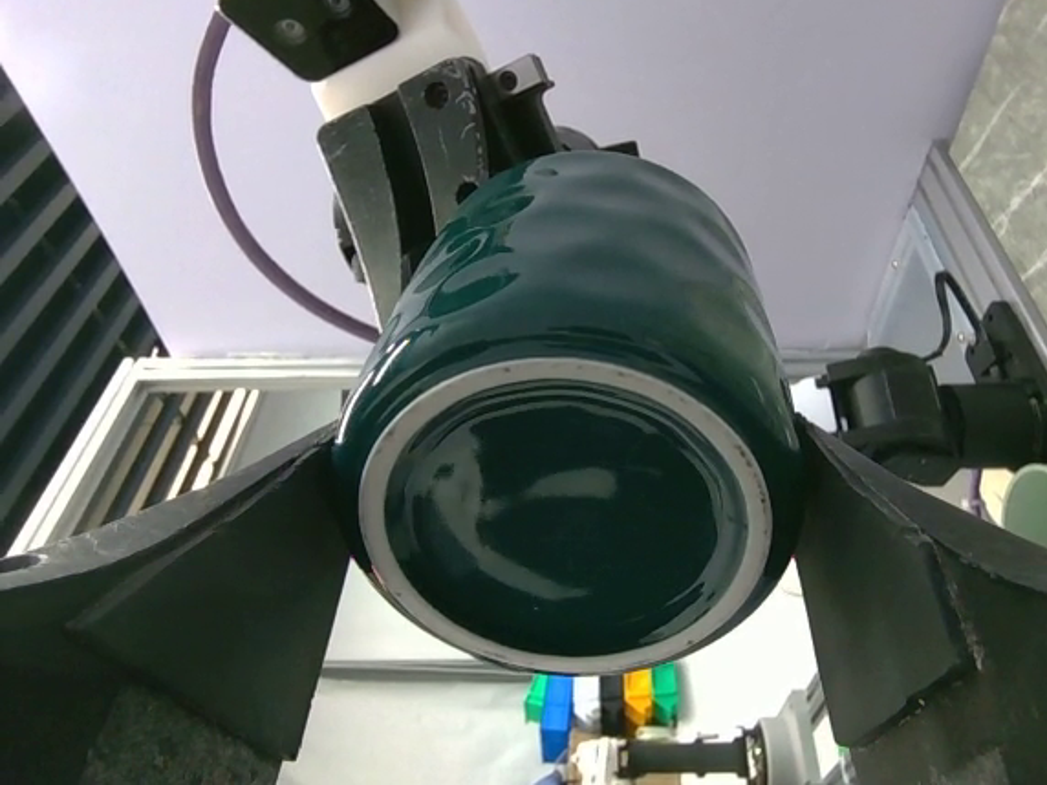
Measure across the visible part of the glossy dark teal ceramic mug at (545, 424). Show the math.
Physical span ~ 7.6 cm
Endpoints: (345, 481), (779, 360)
Apparent span = sqrt((779 - 345)**2 + (481 - 360)**2) = 451 px
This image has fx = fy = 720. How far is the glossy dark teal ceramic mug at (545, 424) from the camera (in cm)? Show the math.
Distance from the camera = focal length * physical span / apparent span = 720 * 7.6 / 451 = 12.1 cm
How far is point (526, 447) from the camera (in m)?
0.12
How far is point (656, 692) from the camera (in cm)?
215.7
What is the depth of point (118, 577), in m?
0.07
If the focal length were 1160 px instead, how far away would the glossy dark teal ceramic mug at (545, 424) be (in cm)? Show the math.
Distance from the camera = focal length * physical span / apparent span = 1160 * 7.6 / 451 = 19.5 cm
